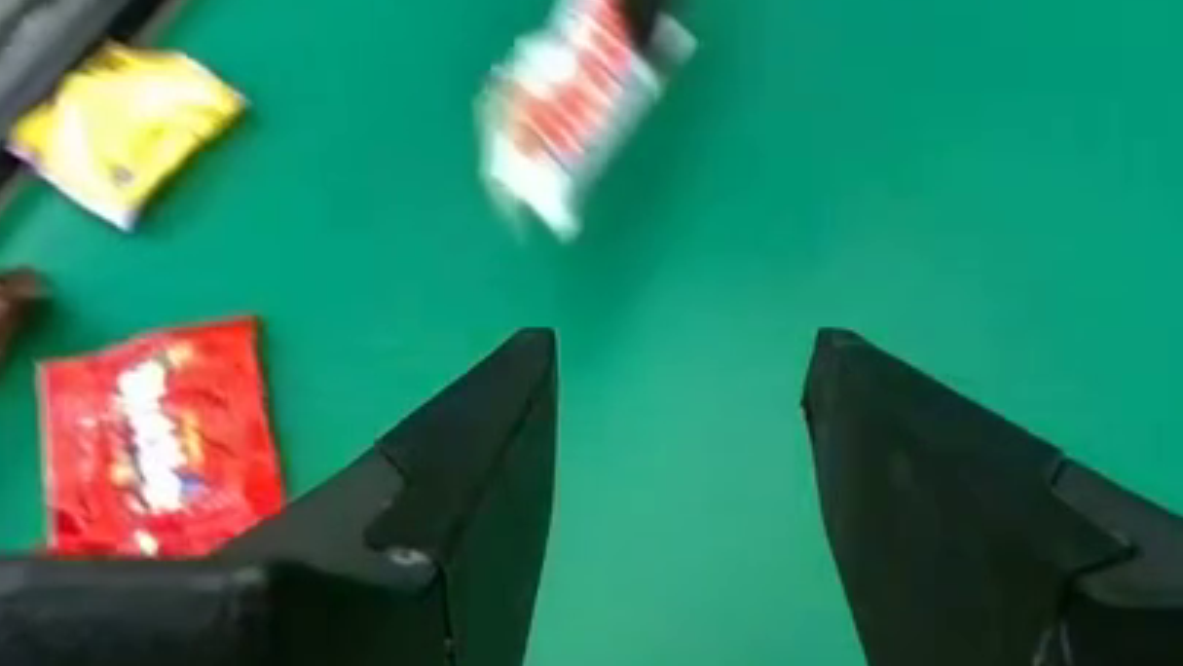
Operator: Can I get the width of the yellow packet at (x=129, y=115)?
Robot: 71 mm
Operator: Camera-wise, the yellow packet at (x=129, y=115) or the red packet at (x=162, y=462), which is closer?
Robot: the red packet
